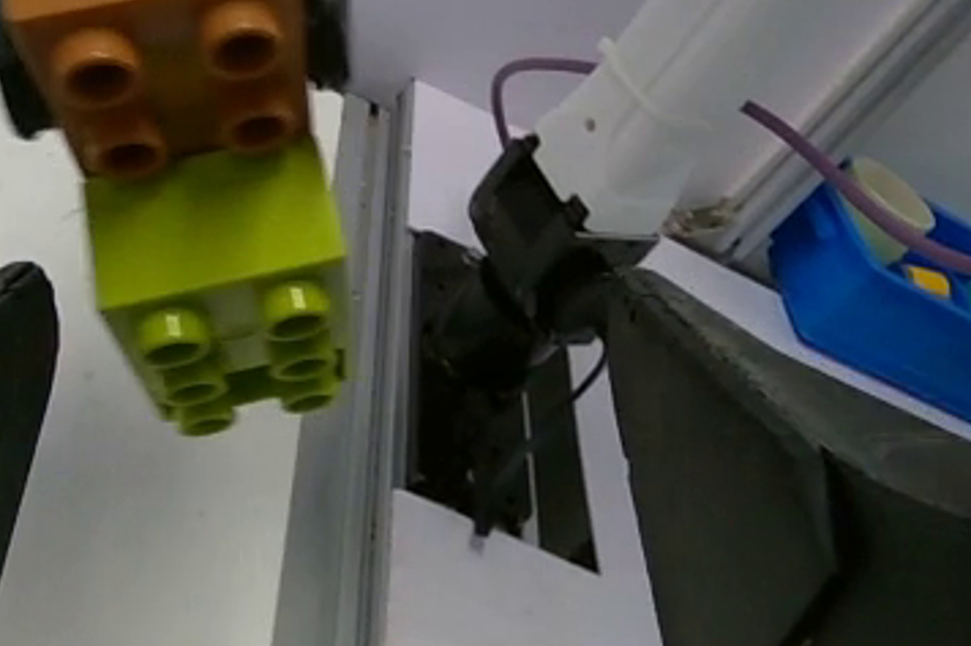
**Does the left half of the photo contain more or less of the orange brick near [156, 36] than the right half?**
more

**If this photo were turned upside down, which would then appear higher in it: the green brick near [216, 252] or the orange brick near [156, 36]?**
the green brick

